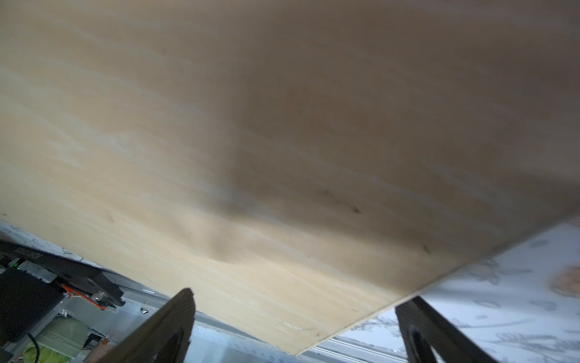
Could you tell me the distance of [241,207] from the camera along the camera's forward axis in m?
0.078

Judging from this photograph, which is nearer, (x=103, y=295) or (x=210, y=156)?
(x=210, y=156)

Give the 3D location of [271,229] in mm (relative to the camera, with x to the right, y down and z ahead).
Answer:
(-9, 17, 81)

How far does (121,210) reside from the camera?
10.4 cm

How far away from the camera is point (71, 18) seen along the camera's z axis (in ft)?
0.164

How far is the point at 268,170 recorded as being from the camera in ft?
0.209

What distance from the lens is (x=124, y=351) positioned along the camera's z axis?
0.062 meters

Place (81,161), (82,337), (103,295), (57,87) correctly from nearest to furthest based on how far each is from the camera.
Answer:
(57,87) → (81,161) → (103,295) → (82,337)

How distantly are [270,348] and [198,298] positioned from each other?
119 mm

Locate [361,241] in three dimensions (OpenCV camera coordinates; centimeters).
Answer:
(2.4, 1.9, 7.1)

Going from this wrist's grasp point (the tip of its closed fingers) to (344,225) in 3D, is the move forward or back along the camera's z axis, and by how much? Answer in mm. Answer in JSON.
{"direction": "back", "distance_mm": 26}

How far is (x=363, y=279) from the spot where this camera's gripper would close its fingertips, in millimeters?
34

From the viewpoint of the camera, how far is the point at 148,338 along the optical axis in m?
0.069

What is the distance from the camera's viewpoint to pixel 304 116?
0.167 feet

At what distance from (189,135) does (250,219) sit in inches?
1.41

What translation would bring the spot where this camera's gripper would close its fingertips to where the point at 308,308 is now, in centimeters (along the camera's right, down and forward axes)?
(0.8, 1.2, 1.4)

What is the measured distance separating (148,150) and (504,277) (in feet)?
0.439

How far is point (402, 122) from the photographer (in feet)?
0.155

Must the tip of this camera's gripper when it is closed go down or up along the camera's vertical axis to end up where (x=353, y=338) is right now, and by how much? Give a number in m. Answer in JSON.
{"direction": "down", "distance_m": 0.052}

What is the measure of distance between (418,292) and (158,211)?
11.5cm

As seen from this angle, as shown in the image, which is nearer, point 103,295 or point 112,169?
point 112,169

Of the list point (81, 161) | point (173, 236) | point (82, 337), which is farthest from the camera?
point (82, 337)

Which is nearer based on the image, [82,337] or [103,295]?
[103,295]

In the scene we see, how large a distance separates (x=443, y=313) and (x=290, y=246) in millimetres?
82

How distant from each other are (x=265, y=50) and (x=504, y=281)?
0.108 meters

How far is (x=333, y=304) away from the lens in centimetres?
10.0

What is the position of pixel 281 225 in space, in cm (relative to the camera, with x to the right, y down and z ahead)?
(-0.4, 1.5, 7.7)
